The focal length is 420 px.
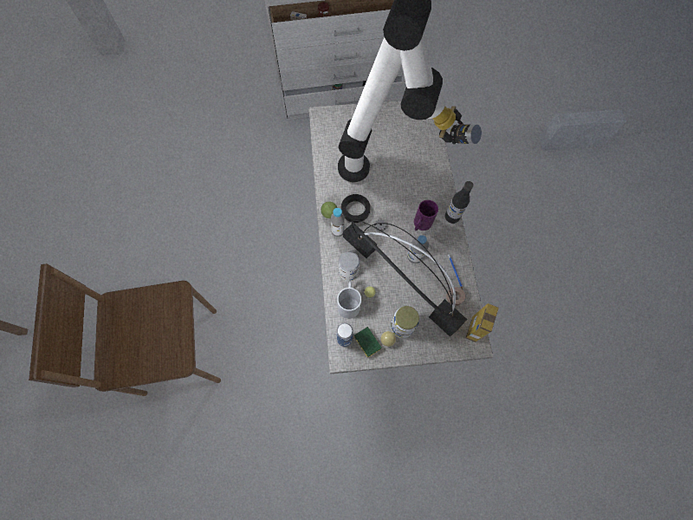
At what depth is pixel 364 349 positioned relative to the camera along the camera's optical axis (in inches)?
55.89

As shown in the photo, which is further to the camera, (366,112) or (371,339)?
(371,339)

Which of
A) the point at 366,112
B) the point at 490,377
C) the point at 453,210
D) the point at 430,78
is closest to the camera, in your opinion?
the point at 430,78

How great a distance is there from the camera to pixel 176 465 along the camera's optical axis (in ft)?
6.768

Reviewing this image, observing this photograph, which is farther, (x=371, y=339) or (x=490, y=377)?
(x=490, y=377)

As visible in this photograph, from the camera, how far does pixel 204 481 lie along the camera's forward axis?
2.039m

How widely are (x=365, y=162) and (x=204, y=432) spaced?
1556 millimetres

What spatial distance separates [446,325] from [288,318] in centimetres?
114.8

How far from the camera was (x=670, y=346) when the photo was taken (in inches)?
91.22

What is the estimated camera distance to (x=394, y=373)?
224.3 centimetres

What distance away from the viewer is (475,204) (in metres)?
2.638

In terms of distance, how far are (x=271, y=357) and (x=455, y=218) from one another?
125.8 centimetres

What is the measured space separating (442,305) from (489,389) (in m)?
1.057

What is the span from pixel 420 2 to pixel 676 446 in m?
2.436

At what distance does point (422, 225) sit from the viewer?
5.200 ft

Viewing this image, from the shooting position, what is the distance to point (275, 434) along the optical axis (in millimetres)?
2122

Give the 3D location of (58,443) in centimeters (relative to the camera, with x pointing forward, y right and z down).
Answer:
(209.4, -143.8, 91.4)

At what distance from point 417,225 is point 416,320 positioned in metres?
0.375

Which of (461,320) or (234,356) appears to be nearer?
(461,320)

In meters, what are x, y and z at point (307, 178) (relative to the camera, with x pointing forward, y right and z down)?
(2.691, -0.247, -0.520)

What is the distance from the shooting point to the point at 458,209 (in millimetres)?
1529

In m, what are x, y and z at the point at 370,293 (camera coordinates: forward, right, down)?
(1.484, 0.084, 0.118)

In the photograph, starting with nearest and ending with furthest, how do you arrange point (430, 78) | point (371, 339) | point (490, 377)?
point (430, 78)
point (371, 339)
point (490, 377)
